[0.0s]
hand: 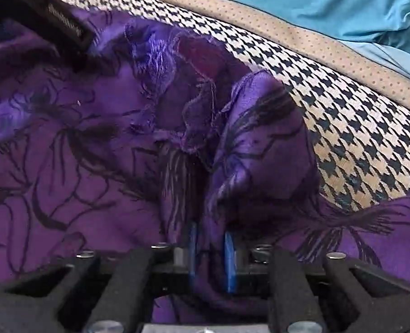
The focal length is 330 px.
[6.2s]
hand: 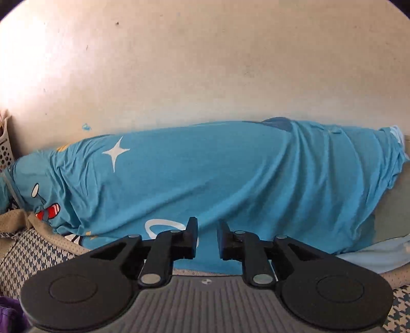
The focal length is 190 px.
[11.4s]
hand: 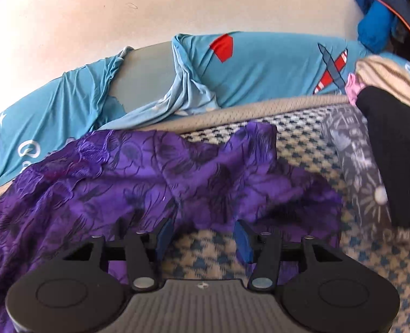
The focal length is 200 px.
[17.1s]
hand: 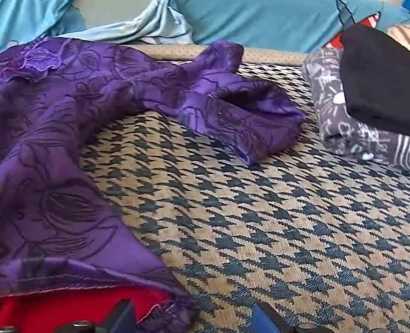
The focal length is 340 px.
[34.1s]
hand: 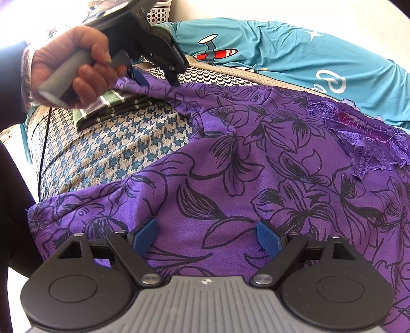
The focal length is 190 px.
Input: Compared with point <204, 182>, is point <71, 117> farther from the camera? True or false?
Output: True
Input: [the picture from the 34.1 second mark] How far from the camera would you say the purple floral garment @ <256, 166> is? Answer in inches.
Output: 8.1
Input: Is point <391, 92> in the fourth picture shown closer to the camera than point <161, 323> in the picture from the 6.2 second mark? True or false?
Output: False
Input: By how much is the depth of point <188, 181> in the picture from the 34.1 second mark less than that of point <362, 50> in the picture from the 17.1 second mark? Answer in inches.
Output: 7.3
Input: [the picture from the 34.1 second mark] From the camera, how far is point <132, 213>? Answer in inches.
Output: 6.0
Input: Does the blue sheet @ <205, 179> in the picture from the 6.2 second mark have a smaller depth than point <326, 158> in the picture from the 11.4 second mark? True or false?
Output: True
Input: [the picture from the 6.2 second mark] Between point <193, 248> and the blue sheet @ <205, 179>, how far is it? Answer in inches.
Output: 4.3
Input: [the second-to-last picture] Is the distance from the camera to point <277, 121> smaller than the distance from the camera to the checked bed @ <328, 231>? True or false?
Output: False
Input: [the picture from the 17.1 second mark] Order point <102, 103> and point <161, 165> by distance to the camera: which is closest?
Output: point <161, 165>
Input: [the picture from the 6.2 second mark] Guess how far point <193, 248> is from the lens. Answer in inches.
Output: 3.5
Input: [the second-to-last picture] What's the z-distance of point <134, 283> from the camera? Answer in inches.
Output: 7.0
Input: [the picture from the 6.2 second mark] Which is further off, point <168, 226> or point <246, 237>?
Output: point <168, 226>
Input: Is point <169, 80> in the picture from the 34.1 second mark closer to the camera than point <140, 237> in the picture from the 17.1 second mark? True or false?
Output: False
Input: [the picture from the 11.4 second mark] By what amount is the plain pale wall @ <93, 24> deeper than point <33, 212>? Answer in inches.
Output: 3.4
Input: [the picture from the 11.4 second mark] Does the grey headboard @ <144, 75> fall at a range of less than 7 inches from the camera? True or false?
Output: False
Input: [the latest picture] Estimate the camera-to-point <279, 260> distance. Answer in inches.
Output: 2.6
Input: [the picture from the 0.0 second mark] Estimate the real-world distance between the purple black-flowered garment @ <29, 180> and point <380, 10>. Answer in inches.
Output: 15.3
